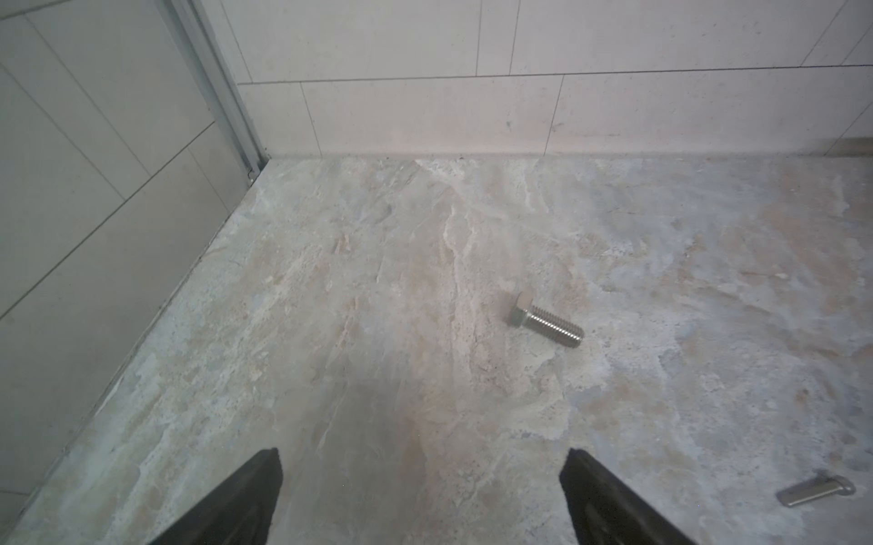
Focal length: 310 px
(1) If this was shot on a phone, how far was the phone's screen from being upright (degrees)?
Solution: 48°
